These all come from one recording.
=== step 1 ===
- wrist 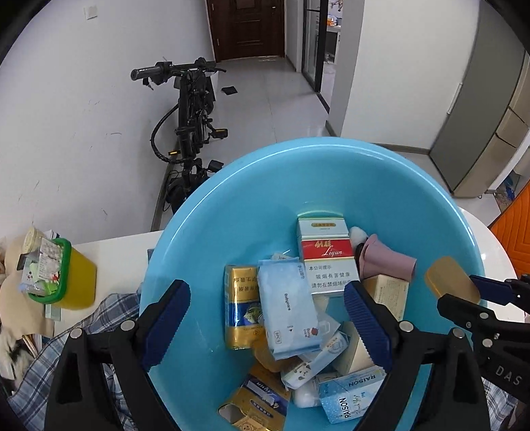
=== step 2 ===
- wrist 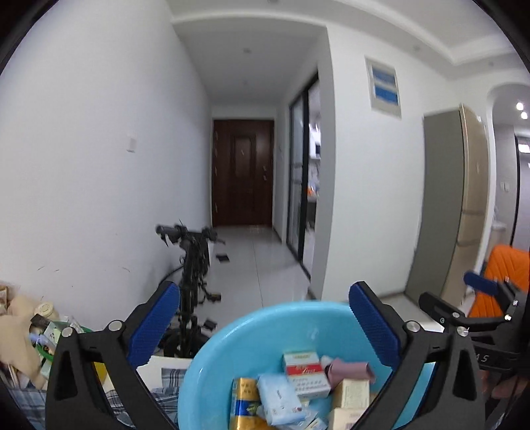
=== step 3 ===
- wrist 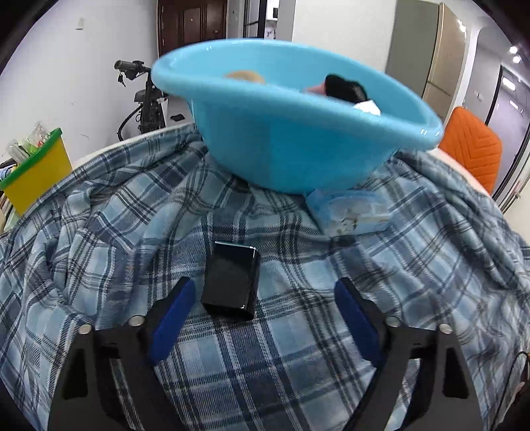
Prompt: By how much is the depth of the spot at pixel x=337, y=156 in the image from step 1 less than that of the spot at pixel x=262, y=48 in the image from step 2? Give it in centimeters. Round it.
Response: 135cm

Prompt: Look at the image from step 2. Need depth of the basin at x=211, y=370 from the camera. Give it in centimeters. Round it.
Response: ~18cm

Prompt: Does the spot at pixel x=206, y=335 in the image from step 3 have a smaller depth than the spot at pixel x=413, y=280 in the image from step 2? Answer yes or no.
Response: yes

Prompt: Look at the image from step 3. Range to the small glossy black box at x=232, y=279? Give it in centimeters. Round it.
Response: ~11cm

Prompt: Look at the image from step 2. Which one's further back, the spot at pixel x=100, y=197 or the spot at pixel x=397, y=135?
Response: the spot at pixel x=397, y=135

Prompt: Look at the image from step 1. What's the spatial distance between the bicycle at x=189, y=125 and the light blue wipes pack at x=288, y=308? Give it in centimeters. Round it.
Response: ~81cm

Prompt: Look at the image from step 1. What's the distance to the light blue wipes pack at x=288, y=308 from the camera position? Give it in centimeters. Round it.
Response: ~15cm

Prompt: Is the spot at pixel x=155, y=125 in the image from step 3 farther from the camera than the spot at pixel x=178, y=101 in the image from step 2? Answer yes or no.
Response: no

